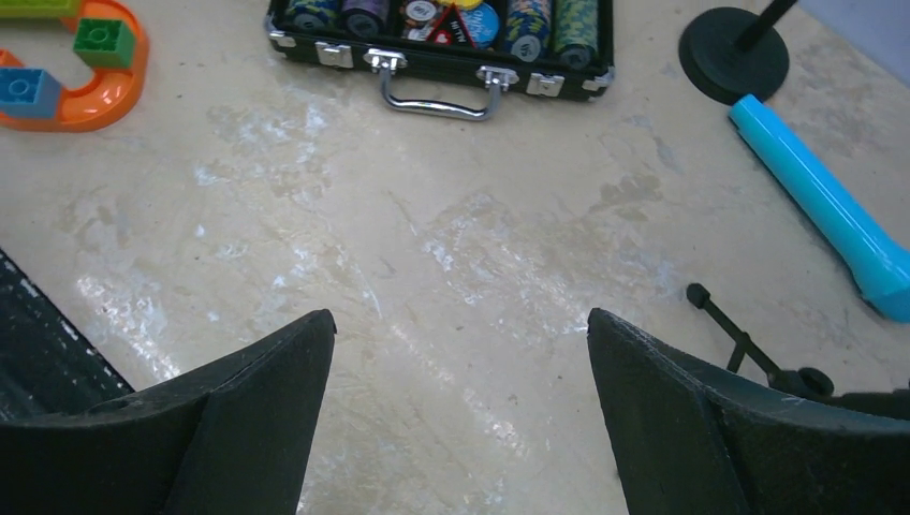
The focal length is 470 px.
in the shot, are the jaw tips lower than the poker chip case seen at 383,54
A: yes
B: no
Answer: A
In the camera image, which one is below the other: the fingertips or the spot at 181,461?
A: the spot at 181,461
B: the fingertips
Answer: A
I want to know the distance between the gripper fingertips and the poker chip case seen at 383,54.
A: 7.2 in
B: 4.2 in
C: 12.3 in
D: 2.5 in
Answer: C
